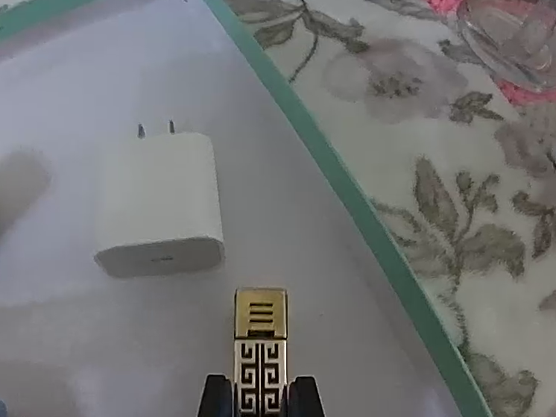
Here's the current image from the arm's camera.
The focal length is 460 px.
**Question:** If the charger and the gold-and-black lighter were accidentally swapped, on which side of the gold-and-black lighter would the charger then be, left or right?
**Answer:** Right.

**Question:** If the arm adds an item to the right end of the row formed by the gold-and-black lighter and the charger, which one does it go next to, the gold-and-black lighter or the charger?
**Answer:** The gold-and-black lighter.

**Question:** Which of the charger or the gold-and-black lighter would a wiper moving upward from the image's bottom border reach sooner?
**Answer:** The gold-and-black lighter.

